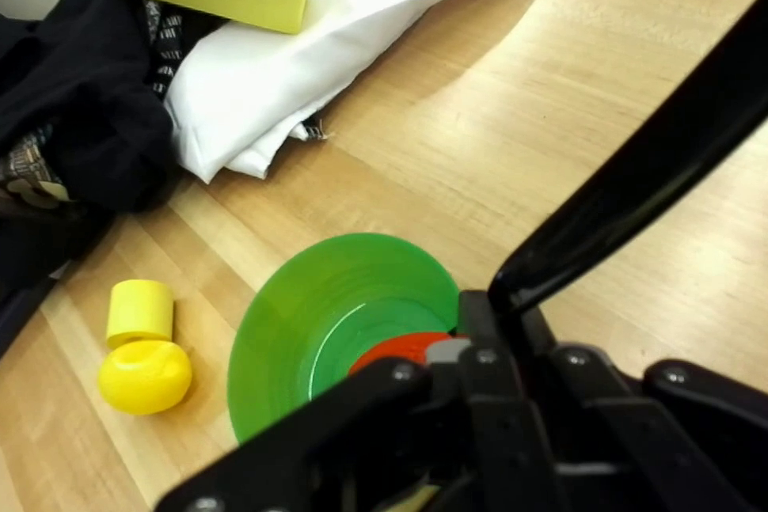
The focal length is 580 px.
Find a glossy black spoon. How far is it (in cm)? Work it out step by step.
Location: (668, 155)
Opposite edges: (657, 109), (714, 168)
Size in pixels = sqrt((714 - 657)**2 + (168 - 109)**2) = 82 px
Physical size ~ 1.4 cm
Distance from the camera = focal length * physical size / size in pixels = 580 * 1.4 / 82 = 9.9 cm
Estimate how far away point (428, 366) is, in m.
0.131
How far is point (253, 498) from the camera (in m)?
0.084
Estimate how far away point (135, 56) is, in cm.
41.3
